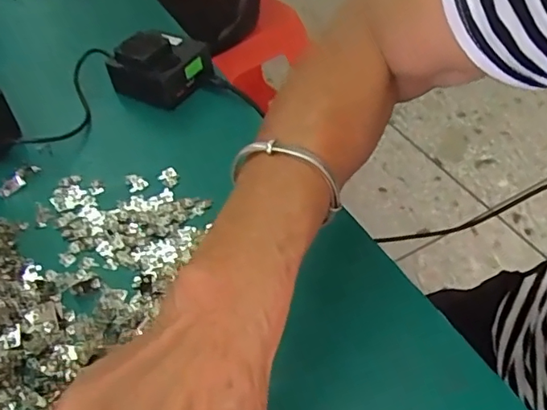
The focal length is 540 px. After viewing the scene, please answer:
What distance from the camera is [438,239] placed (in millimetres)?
1279

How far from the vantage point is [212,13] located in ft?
3.24

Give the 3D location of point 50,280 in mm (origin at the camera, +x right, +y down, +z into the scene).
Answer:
(-157, 53, 379)

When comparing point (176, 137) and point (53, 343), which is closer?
point (53, 343)

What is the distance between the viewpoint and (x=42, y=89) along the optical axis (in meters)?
0.78

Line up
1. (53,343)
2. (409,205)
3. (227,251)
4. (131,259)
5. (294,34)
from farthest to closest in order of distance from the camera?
(409,205) > (294,34) > (131,259) > (53,343) > (227,251)

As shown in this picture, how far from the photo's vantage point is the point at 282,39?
112.8 centimetres

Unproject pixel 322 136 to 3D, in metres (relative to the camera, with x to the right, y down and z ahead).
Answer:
(0.025, -0.036, 0.279)

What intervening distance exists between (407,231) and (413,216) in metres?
0.05

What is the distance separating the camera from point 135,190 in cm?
43.7

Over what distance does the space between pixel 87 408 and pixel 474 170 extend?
4.575ft

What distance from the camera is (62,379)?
0.33m

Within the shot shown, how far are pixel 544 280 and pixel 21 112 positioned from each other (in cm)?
71.6

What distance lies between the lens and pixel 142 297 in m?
0.36

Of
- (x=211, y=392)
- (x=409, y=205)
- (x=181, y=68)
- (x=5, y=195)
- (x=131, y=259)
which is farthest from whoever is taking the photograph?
(x=409, y=205)

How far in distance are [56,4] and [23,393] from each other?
53.2 centimetres

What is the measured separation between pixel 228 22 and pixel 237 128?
59.6 cm

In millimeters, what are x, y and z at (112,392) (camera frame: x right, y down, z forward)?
(-60, 70, 200)

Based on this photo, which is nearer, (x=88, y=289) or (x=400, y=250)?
(x=88, y=289)

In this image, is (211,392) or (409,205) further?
(409,205)

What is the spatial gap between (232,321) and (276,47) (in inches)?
38.32

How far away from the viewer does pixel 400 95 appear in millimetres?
345

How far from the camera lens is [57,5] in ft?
2.25
